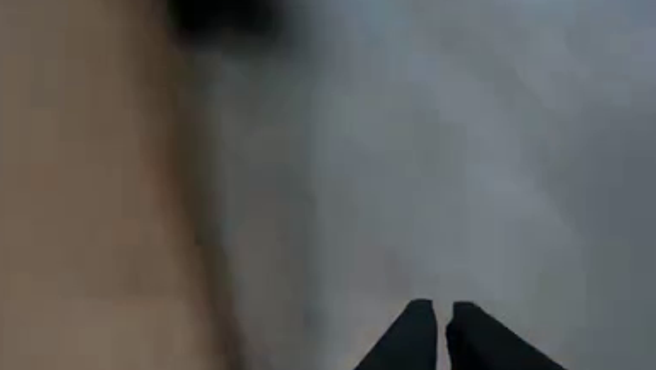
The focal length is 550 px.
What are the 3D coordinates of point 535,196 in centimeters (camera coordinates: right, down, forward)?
(10.4, 0.6, 26.9)

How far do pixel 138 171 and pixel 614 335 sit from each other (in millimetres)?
245

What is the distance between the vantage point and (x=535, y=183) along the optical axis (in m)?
0.27

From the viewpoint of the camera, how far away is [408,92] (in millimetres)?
286

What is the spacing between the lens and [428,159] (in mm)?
276

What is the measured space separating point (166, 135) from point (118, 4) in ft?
0.25

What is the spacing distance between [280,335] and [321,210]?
0.06 meters

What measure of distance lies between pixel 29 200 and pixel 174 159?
0.07 meters

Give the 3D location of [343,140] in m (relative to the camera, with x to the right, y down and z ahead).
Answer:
(0.008, -0.022, 0.281)

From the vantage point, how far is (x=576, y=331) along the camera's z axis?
252 mm

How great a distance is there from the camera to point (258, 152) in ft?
0.92

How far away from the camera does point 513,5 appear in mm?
291

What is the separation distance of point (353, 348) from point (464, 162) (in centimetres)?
10.6

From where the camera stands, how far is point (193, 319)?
26.2 centimetres

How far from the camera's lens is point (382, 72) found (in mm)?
289

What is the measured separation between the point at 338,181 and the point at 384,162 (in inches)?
0.97

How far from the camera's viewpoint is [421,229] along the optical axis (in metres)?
0.27

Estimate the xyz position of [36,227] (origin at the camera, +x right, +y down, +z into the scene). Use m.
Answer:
(-0.136, 0.021, 0.276)
